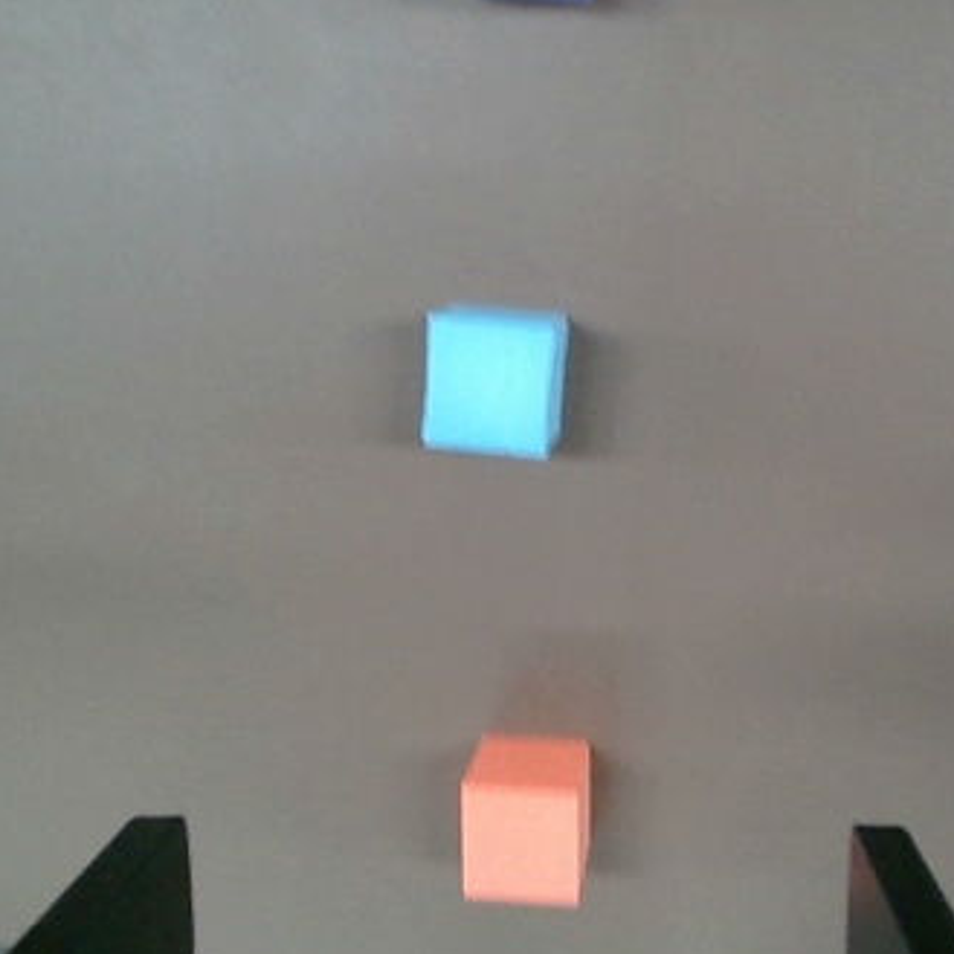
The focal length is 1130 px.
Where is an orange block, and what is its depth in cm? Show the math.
Location: (529, 784)
Edges: (526, 737), (526, 903)
Size in the image = 903 - 737 = 166 px
Real size ~ 8.5 cm
Distance = focal length * real size / size in the image = 1130 * 8.5 / 166 = 57.9 cm
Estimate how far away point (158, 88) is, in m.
0.57
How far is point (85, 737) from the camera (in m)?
0.65
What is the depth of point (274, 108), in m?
0.56
